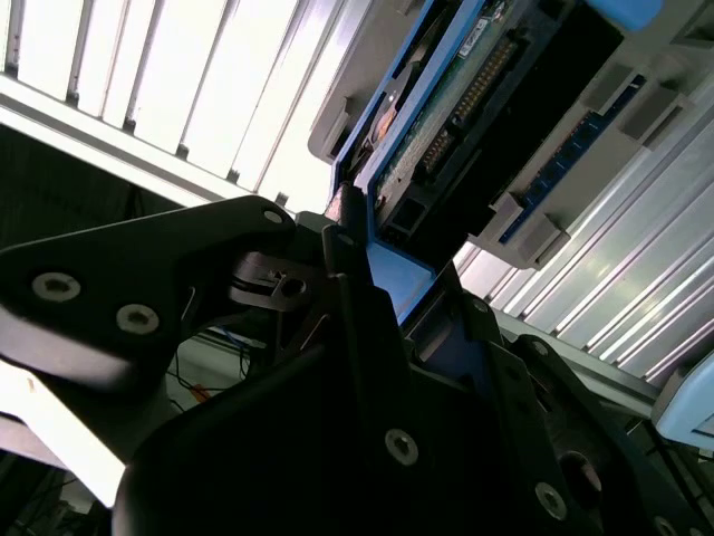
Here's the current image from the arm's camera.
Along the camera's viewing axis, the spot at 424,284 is 5in out.
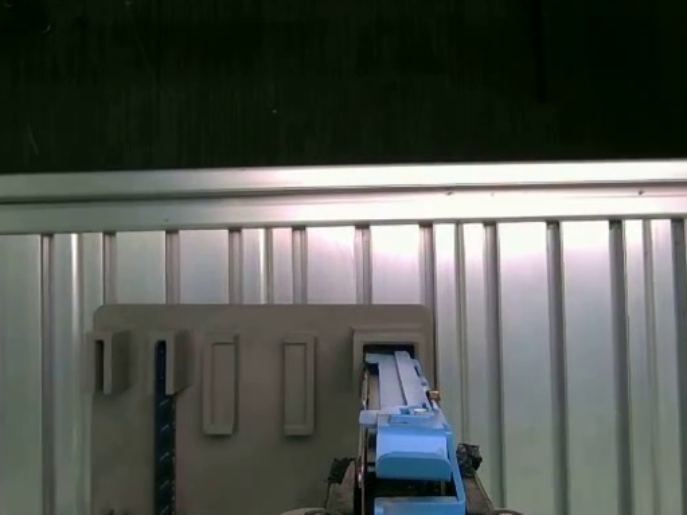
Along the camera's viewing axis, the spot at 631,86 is 44in out.
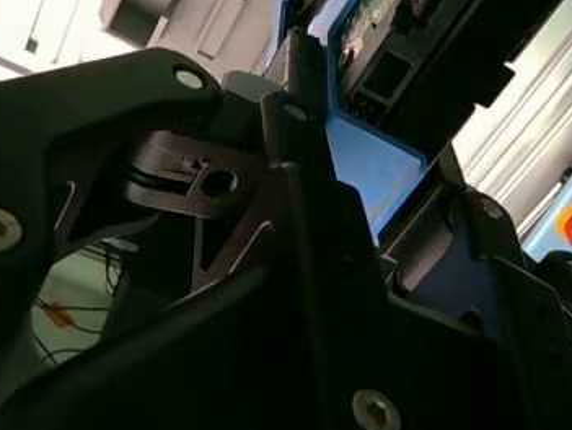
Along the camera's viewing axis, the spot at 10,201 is 3in out.
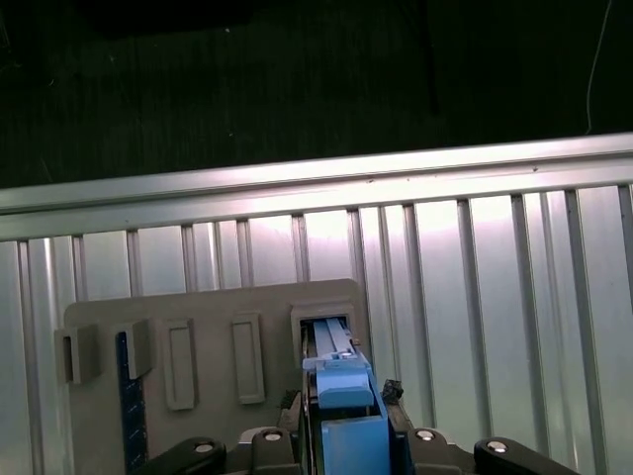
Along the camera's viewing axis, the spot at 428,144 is 42in out.
